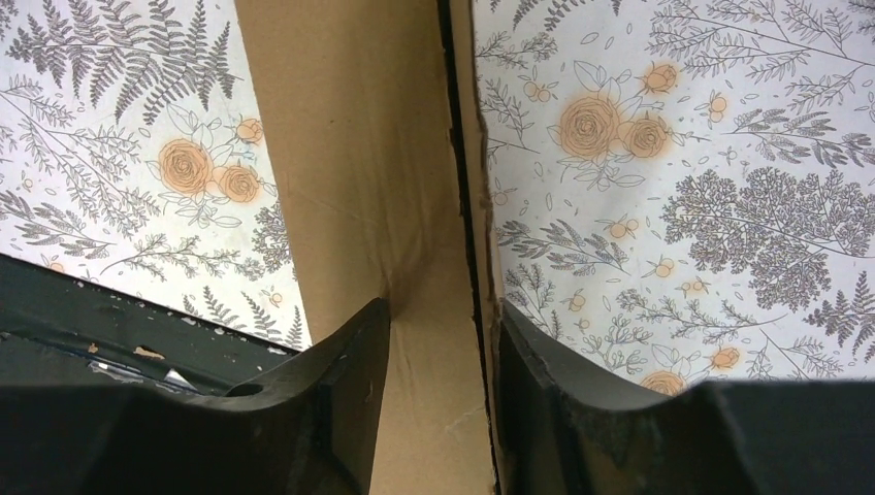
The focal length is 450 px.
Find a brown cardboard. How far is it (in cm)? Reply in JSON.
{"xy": [345, 56], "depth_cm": 12.8}
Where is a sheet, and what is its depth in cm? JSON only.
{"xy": [140, 210], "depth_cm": 33.2}
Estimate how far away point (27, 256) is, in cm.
34.3
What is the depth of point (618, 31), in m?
0.29
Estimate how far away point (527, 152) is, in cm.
31.3
